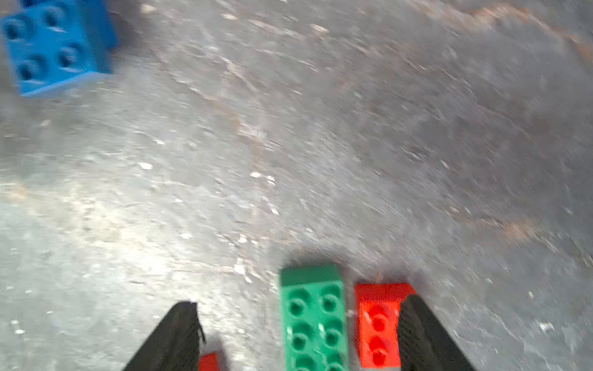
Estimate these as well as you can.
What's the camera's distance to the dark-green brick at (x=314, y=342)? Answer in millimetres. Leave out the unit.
202
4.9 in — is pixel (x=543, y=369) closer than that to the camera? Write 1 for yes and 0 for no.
0
